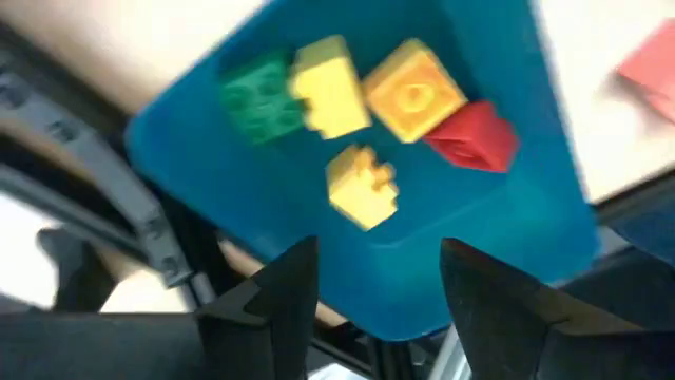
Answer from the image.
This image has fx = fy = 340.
(1) Loading items starting from the right side of the image, is the small yellow block near [362, 188] loaded after or before the red block near [475, 138]?
Solution: after
(2) Taking min over x of the image's centre point and the red block near [475, 138], which would be picked, the centre or the object?
Solution: the centre
